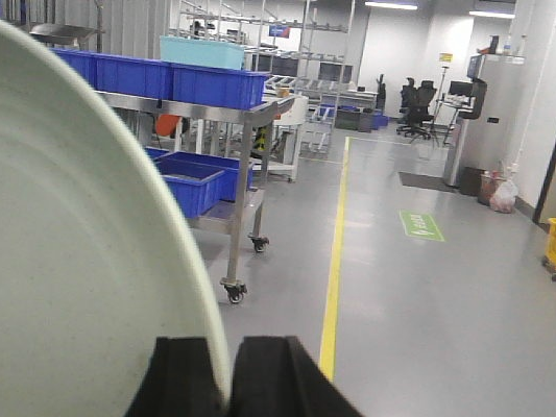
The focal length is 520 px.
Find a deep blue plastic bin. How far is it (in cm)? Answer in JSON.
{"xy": [238, 89], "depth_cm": 220.3}
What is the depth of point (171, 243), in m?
0.125
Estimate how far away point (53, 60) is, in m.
0.130
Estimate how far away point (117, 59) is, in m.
2.217
